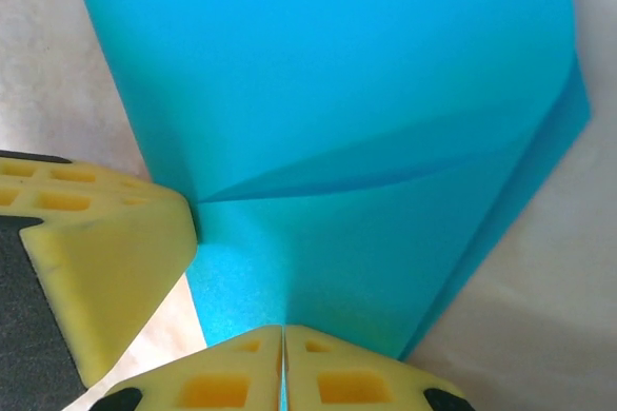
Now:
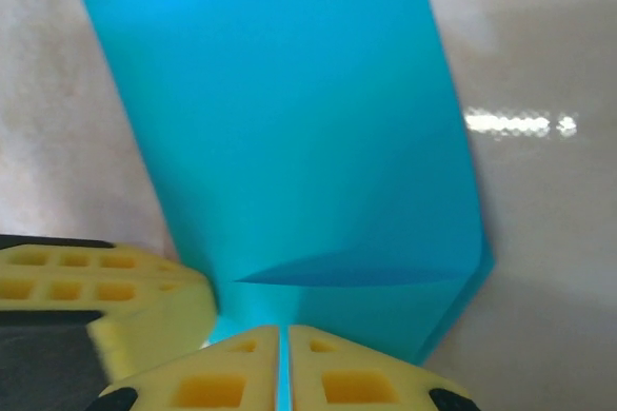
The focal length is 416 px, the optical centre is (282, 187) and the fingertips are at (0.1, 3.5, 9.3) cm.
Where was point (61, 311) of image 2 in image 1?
out of view
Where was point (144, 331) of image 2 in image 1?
[102, 245]
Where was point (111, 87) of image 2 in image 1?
out of view
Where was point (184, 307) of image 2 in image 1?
[153, 224]
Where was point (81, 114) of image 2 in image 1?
[33, 14]
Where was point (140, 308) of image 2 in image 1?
[92, 219]
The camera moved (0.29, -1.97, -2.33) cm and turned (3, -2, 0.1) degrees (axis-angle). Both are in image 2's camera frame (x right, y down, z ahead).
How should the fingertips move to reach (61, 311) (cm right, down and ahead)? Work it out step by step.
Match in image 1: out of view, so can't triangulate
Depth by eye: about 9.2 cm
Right of the camera = (x - centre x) * depth / focal length = (61 - 282) * 9.2 / 416 = -4.9 cm
Down from the camera = (y - centre y) * depth / focal length = (311 - 187) * 9.2 / 416 = 2.7 cm
Offset = (right, down, depth) - fingertips = (-4.9, 2.7, 9.2) - (0.1, 3.5, 9.3) = (-5.0, -0.8, -0.1) cm
Between the fingers? maybe
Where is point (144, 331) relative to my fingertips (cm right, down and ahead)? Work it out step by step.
Match in image 1: (102, 245)
Lens distortion: small
Corrected for the turn = (102, 245) rotated by (-3, 2, -0.1) degrees = (118, 267)
Shift in y = 267 - 331 = -64 px
Pixels from centre = 267 - 187 = 80 px
Depth = (focal length * move down - pixels from centre * move ahead) / shift = (416 * (-1.97) - 80 * (-2.33)) / (-64) = (-819.52 - (-186.4)) / (-64) = -633.12 / (-64) = 9.9 cm
Right of the camera = (x - centre x) * depth / focal length = (144 - 282) * 9.9 / 416 = -3.3 cm
Down from the camera = (y - centre y) * depth / focal length = (331 - 187) * 9.9 / 416 = 3.4 cm
Offset = (right, down, depth) - fingertips = (-3.3, 3.4, 9.9) - (0.1, 3.5, 9.3) = (-3.4, -0.1, 0.6) cm
Between the fingers? maybe
